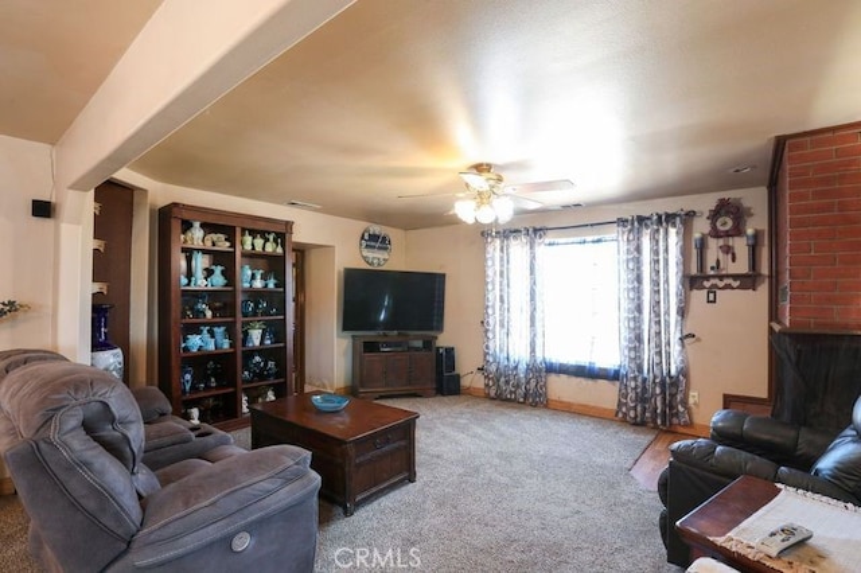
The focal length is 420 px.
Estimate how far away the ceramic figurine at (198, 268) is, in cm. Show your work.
Edges: (197, 250), (198, 287)
True span ≈ 33.9 cm
Apparent span = √((198 − 197)² + (287 − 250)²) = 37 px
Distance from the camera = focal length × true span ÷ apparent span = 420 × 33.9 ÷ 37 = 384.8 cm
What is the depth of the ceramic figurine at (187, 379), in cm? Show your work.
Edges: (188, 365), (185, 394)
True span ≈ 26.1 cm
Apparent span = √((188 − 185)² + (394 − 365)²) = 29 px
Distance from the camera = focal length × true span ÷ apparent span = 420 × 26.1 ÷ 29 = 378.0 cm
